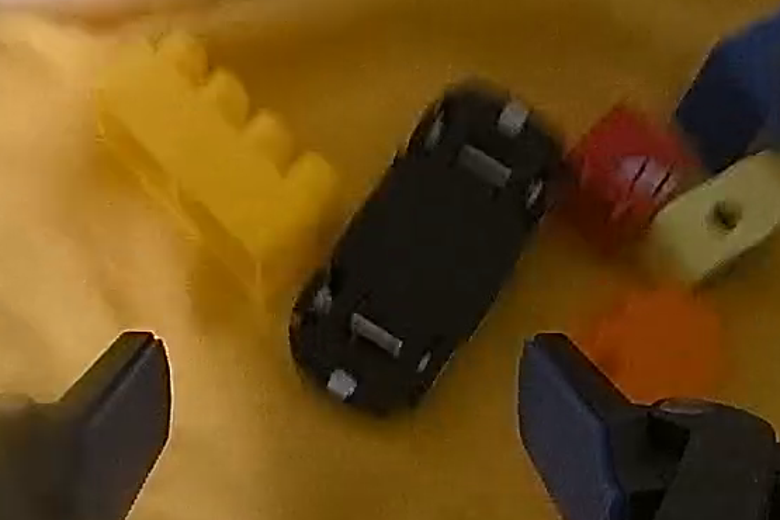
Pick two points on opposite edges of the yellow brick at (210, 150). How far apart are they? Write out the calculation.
Actual size: about 5.4 cm
Edge pixels: (117, 60), (316, 254)
Size in pixels = sqrt((316 - 117)^2 + (254 - 60)^2) = 278 px
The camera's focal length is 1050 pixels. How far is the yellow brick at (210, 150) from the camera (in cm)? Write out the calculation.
Distance from the camera = focal length * actual size / size in pixels = 1050 * 5.4 / 278 = 20.4 cm
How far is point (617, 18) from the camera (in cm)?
23.2
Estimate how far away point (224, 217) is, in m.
0.186
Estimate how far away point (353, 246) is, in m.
0.193
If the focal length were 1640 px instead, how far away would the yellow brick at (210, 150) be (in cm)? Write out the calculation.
Distance from the camera = focal length * actual size / size in pixels = 1640 * 5.4 / 278 = 31.9 cm
